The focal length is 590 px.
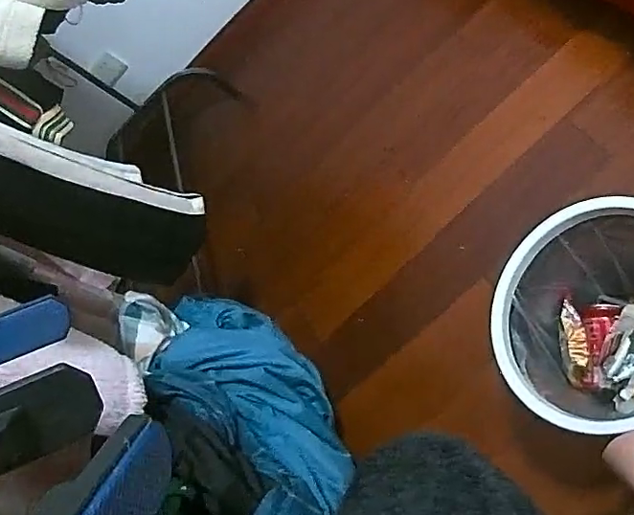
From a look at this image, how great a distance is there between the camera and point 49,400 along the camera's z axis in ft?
0.416

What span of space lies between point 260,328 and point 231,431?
249 mm

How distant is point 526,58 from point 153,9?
3.433 ft

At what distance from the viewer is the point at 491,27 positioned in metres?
1.110

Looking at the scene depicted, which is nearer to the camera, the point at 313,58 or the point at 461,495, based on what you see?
the point at 461,495

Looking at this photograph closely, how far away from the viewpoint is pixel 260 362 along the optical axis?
88.2 cm

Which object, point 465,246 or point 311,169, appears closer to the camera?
point 465,246

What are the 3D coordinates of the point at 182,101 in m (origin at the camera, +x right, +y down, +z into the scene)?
(-0.408, -0.454, 1.686)

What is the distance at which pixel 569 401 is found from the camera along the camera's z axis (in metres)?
0.617

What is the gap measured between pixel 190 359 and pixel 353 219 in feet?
1.411

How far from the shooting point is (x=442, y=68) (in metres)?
1.146

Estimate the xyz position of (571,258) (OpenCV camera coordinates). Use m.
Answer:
(0.293, 0.002, 0.641)

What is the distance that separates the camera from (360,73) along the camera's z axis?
1.292 metres

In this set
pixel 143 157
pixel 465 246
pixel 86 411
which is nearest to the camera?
pixel 86 411

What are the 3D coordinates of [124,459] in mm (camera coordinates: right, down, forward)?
(-35, 35, 96)

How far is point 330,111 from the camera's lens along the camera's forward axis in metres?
1.299

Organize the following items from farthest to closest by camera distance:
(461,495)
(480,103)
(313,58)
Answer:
(313,58) → (480,103) → (461,495)

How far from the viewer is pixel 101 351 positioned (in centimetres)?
75.8

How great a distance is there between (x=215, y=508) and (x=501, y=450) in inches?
16.41

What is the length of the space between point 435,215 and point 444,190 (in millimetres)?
50

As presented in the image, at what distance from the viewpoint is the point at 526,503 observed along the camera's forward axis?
17.19 inches

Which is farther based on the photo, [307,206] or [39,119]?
[307,206]

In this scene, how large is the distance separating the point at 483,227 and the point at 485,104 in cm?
25.5
